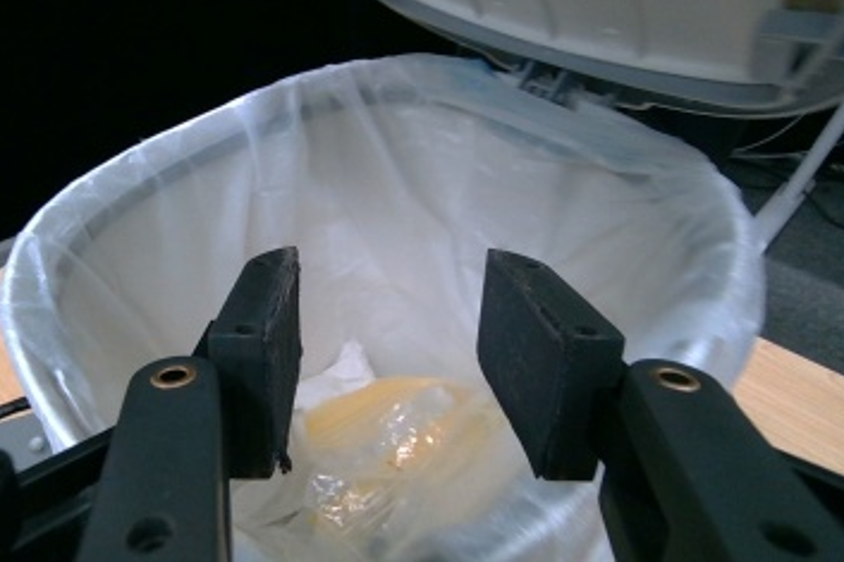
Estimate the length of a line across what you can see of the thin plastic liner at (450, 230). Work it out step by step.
True size ≈ 21.3 cm
Edge pixels: (5, 274), (740, 203)
Size in pixels = √((740 - 5)² + (274 - 203)²) = 738 px
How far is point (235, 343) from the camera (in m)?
0.074
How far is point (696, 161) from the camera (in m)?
0.162
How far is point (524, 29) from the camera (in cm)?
19.4
